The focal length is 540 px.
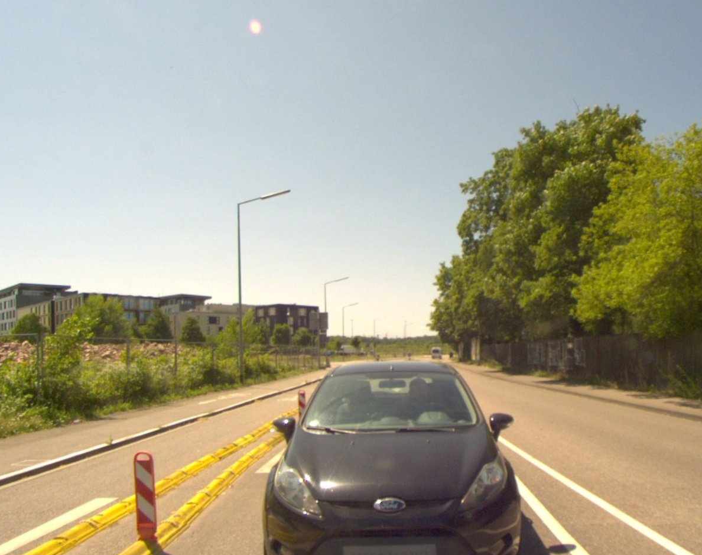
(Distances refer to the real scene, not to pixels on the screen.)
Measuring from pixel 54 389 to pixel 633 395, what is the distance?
55.4ft

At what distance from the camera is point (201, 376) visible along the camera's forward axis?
21494mm

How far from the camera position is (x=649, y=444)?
8863 millimetres

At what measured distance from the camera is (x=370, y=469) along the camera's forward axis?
133 inches

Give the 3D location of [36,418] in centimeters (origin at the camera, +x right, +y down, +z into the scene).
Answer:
(-638, 295, 1148)

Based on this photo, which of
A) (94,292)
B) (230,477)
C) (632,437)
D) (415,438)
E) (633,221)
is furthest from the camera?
(94,292)

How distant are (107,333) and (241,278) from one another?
47.2 m

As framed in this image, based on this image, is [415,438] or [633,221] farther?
[633,221]

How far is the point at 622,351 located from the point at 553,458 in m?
14.1

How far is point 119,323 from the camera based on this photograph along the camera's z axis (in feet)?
229

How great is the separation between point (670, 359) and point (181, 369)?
17.2 metres

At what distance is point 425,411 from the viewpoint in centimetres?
510

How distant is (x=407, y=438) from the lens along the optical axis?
4.76m

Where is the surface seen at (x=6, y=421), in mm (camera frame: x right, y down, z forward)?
(-6943, 2980, 11446)

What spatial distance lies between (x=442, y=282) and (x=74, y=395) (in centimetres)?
5246

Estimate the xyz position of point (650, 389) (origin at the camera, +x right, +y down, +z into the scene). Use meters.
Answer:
(10.24, 3.76, 16.99)

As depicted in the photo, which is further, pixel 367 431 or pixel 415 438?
pixel 367 431

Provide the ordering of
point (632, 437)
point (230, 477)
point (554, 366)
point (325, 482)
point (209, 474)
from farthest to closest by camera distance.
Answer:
point (554, 366) → point (632, 437) → point (209, 474) → point (230, 477) → point (325, 482)

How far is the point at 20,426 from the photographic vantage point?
36.4 ft

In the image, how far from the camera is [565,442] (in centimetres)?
920

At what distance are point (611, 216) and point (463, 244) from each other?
18.4 meters

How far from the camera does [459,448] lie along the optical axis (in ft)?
12.5

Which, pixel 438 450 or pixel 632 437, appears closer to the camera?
pixel 438 450
